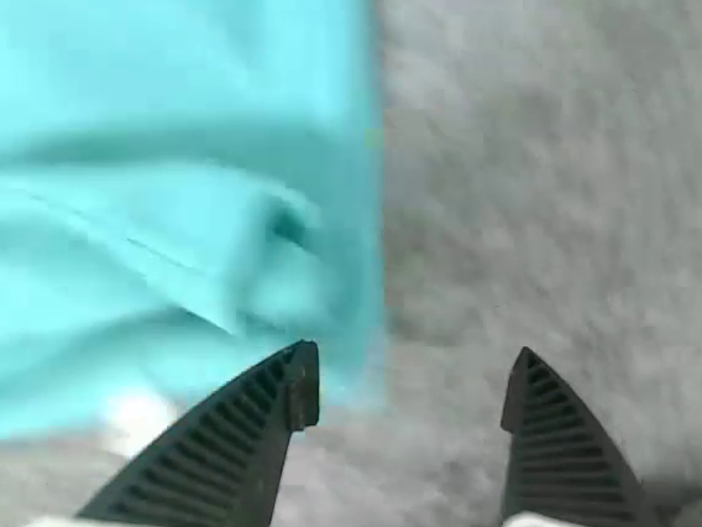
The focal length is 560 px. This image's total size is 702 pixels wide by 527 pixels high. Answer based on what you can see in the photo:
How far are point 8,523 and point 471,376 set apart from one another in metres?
0.149

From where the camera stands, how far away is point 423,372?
0.166 meters

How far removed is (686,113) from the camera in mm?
152

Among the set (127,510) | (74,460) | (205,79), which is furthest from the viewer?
(74,460)

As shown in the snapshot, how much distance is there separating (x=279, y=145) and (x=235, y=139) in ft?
0.038

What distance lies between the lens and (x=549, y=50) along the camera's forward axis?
0.146 metres

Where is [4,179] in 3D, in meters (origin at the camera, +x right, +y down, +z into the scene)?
(-0.091, -0.022, 0.147)

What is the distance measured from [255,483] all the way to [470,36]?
11.7cm

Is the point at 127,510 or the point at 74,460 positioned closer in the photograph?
the point at 127,510

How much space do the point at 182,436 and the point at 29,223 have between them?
8.8cm

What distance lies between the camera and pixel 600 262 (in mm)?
161

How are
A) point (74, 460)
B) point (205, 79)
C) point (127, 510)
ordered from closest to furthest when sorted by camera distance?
1. point (127, 510)
2. point (205, 79)
3. point (74, 460)

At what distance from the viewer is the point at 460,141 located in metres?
0.150

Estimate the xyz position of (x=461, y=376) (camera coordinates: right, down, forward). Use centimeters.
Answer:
(3.3, 3.4, 16.7)

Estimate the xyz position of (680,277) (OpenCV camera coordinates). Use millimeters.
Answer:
(97, 4, 164)

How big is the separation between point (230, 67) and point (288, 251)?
0.050 meters

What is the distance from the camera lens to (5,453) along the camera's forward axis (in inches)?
6.55

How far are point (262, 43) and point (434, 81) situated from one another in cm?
4.5

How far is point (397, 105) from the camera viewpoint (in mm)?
147

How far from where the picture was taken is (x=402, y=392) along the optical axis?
0.549 feet

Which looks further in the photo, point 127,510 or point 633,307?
point 633,307

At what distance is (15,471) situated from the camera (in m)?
0.168
